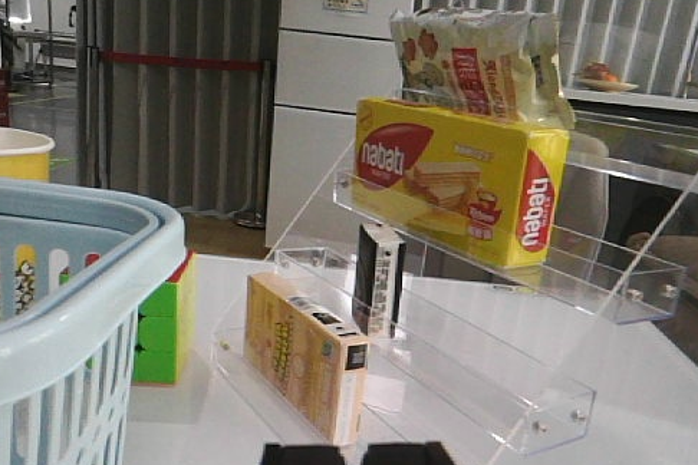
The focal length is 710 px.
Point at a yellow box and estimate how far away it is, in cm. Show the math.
Location: (467, 180)
Edges: (442, 243), (465, 113)
Apparent span = sqrt((465 - 442)^2 + (243 - 113)^2) = 132 px
Actual span: about 9.2 cm
Distance from the camera = focal length * actual span / apparent span = 710 * 9.2 / 132 = 49.5 cm
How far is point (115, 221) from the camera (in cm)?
37.8
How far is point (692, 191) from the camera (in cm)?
38.5
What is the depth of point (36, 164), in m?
0.550
